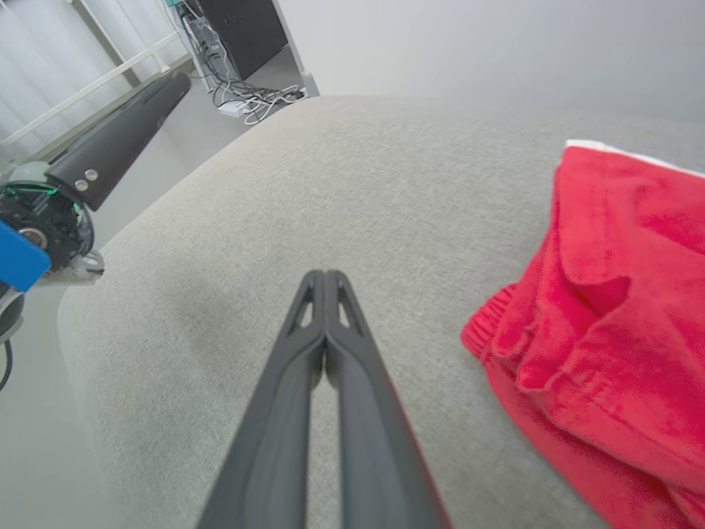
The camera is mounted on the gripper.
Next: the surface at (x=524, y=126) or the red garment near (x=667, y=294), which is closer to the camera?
red garment near (x=667, y=294)

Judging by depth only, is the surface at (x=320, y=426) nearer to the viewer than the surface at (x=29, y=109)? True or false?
true

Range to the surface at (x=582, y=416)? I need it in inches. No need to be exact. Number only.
5

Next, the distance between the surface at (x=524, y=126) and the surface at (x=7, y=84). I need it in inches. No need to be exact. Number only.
119

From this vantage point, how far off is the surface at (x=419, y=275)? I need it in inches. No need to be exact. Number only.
10

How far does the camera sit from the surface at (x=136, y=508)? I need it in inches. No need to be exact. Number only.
8

